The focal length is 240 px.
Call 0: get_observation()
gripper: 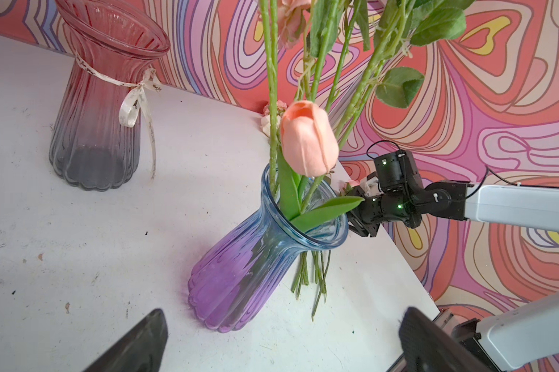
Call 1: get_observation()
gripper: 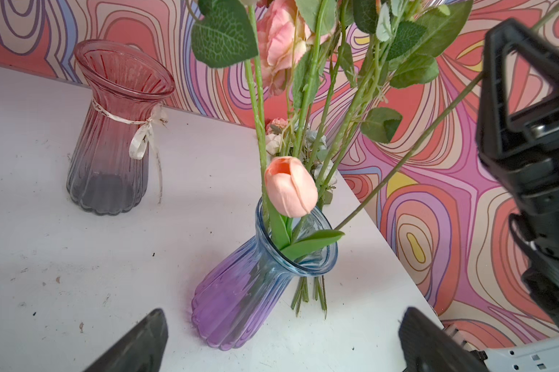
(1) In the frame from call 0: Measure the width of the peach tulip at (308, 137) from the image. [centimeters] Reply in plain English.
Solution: Side to side, the width of the peach tulip at (308, 137) is about 3.0 cm.
